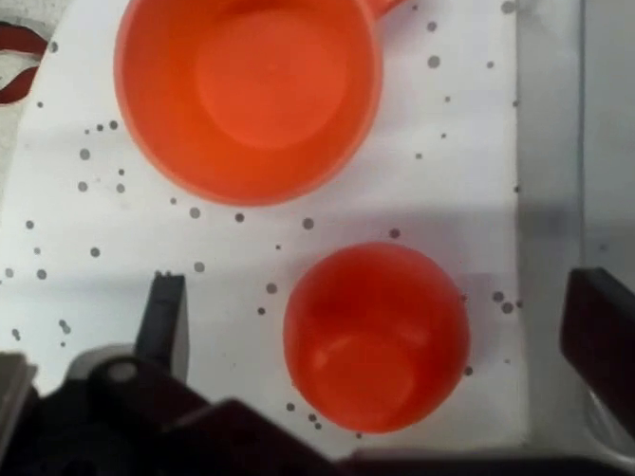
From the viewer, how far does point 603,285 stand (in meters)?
0.154

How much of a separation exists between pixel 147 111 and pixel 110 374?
7.4cm

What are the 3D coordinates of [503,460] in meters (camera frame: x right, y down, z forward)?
(0.025, 0.030, 0.099)

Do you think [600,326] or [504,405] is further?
[504,405]

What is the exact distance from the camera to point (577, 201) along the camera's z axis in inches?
7.42

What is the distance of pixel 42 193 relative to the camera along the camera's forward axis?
20.6cm

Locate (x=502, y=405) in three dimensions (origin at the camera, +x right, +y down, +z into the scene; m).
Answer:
(0.052, 0.047, 0.203)

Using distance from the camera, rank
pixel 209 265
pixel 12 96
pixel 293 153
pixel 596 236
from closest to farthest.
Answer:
pixel 293 153, pixel 209 265, pixel 596 236, pixel 12 96

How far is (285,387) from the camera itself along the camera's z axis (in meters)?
0.212

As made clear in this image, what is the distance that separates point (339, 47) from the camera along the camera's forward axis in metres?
0.178

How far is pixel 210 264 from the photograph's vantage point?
0.206 meters

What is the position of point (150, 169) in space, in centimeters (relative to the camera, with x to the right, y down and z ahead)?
(-4.9, -2.0, 20.0)

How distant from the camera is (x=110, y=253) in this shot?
0.208 m

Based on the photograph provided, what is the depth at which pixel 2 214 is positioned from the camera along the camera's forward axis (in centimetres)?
20.9

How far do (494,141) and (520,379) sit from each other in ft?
0.218

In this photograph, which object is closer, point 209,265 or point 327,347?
point 327,347

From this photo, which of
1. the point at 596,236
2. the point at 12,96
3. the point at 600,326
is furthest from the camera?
the point at 12,96

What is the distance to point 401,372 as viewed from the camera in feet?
0.517

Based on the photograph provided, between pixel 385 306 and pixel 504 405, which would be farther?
pixel 504 405

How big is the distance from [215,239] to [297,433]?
0.065 m

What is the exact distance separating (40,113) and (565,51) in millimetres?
146

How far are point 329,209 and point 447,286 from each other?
0.145ft

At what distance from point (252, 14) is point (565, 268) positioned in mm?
107
